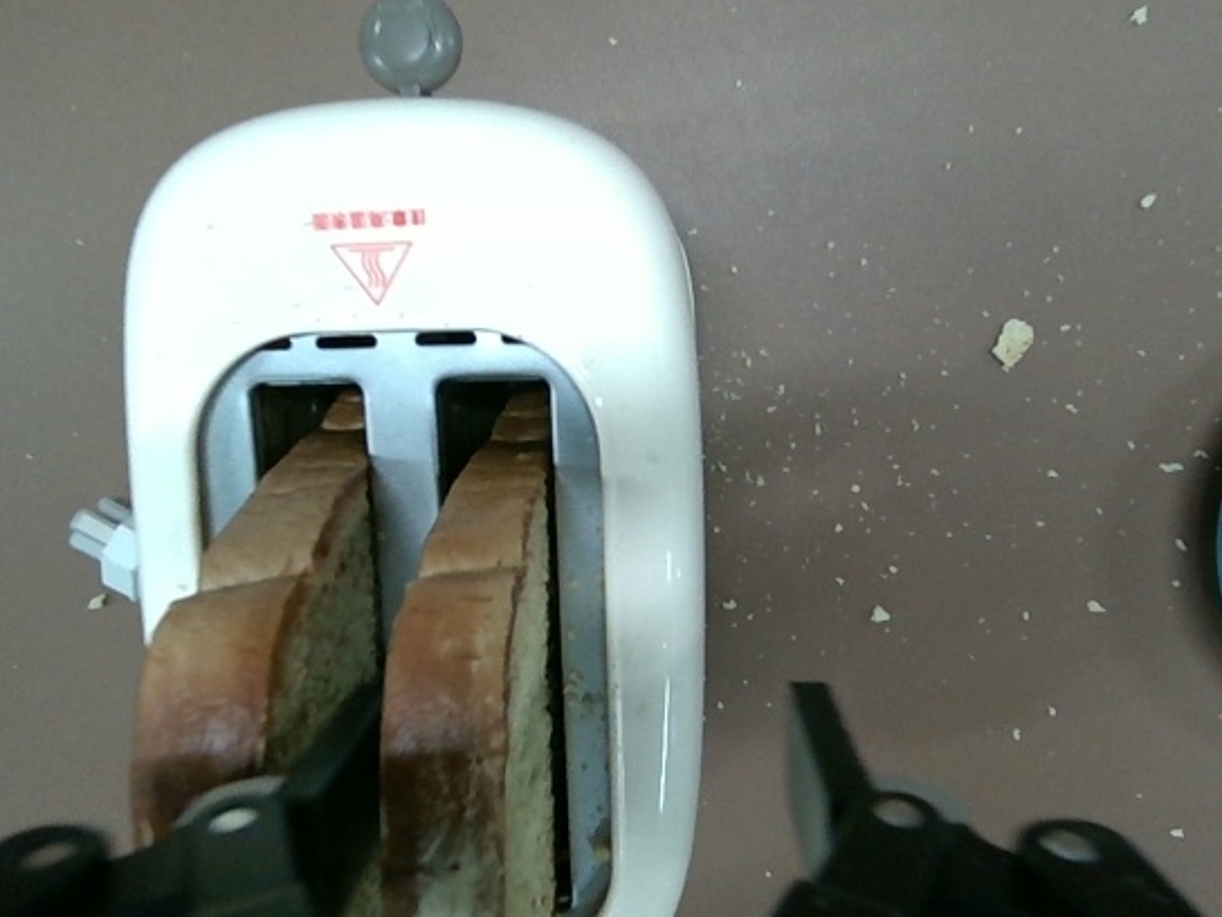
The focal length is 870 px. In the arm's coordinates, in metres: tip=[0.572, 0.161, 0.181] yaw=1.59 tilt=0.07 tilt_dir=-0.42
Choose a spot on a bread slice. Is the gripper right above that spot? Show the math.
Bread slice: at (468, 803)
Where the gripper would land: (605, 649)
Offset right in the picture ≈ -0.015 m
Offset up in the picture ≈ 0.007 m (measured parallel to the ground, though from here the point appears below the landing spot)
Picture right, in the arm's axes = (cos(yaw), sin(yaw)) = (cos(1.59), sin(1.59)) = (-0.019, 1.000)
Picture up, in the arm's axes = (-sin(yaw), cos(yaw)) = (-1.000, -0.019)
Move = offset right × picture right + offset up × picture up = -0.015 × (-0.019, 1.000) + 0.007 × (-1.000, -0.019) = (-0.007, -0.015) m
Goal = tip + move = (0.572, 0.161) + (-0.007, -0.015) = (0.565, 0.146) m
Distance to move = √((-0.007)² + (-0.015)²) = 0.017 m
Lined up (within 0.02 m)? 0.017 < 0.02, so yes
